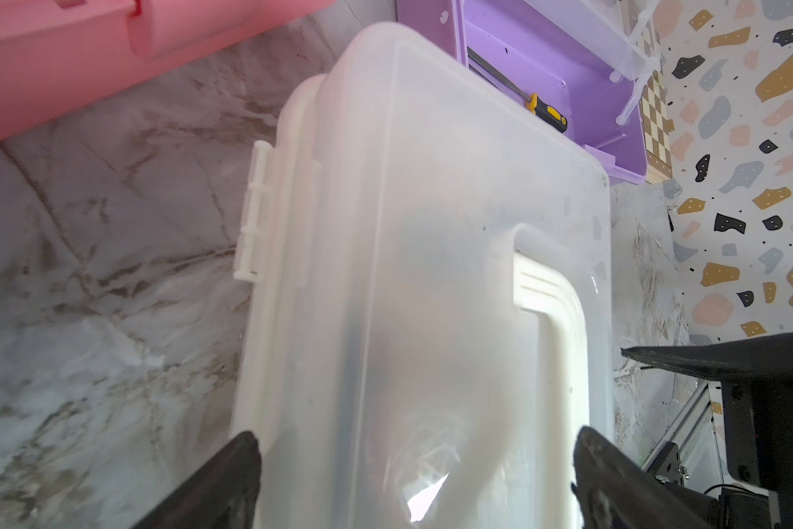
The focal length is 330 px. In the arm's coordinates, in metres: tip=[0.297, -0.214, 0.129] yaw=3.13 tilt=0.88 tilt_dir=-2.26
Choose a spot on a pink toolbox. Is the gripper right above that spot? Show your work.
Pink toolbox: pixel (70, 28)
Going straight down, the gripper lands at: (296, 386)
Gap right in the picture: about -0.093 m
Gap up in the picture: about 0.115 m
Picture right, in the arm's axes = (cos(yaw), sin(yaw)) = (cos(3.13), sin(3.13)) = (-1.000, 0.012)
Picture up, in the arm's axes = (-sin(yaw), cos(yaw)) = (-0.012, -1.000)
Move = gap right * picture right + gap up * picture up = -0.093 * (-1.000, 0.012) + 0.115 * (-0.012, -1.000) = (0.092, -0.116) m
Goal = tip + move = (0.297, -0.214) + (0.092, -0.116) = (0.389, -0.330) m
Length of the move = sqrt(0.092^2 + (-0.116)^2) = 0.148 m
Lined up (within 0.02 m)? 0.148 >= 0.02, so no
